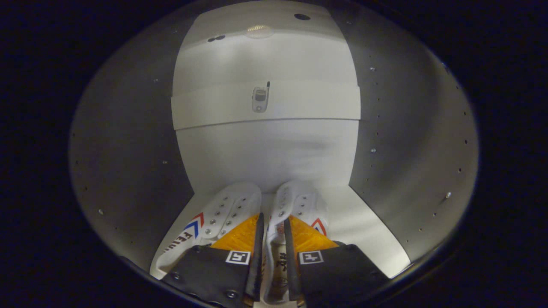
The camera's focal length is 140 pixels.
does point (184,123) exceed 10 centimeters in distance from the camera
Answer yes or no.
Yes.

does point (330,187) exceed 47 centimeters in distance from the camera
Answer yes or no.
No.

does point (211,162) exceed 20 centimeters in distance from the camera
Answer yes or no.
Yes.

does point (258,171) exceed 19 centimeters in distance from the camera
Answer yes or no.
Yes.

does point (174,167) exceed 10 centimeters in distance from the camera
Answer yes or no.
Yes.

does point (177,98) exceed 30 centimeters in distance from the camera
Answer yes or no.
No.

